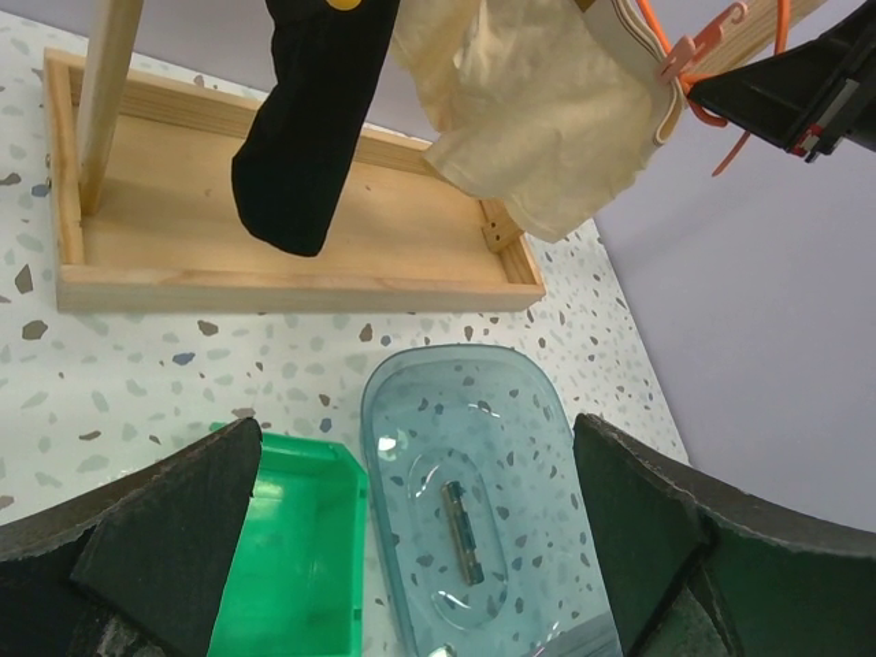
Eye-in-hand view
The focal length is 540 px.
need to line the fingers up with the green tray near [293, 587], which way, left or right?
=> left
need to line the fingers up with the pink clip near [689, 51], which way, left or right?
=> right
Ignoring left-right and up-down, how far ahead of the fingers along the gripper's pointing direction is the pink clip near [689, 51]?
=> 30.6cm
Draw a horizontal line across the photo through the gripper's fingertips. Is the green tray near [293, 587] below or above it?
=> below
